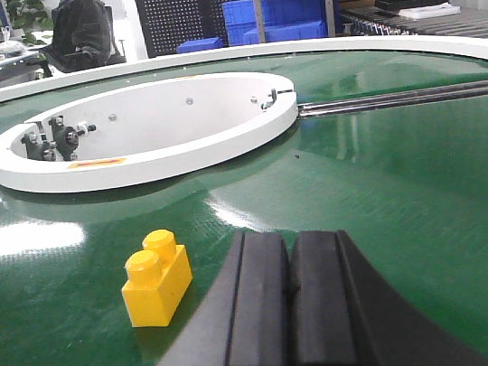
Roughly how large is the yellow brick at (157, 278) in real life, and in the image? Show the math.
True size ≈ 7.8 cm
Edges: (157, 229), (157, 326)
Size in pixels = 326 - 229 = 97 px
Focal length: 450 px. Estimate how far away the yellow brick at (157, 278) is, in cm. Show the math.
Distance from the camera = focal length × true size / size in pixels = 450 × 7.8 / 97 = 36.2 cm
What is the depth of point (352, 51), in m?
1.54
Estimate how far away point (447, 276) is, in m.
0.38
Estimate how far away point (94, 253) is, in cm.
48.5
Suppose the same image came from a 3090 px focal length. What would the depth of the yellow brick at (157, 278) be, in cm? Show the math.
Distance from the camera = focal length × true size / size in pixels = 3090 × 7.8 / 97 = 248.5 cm
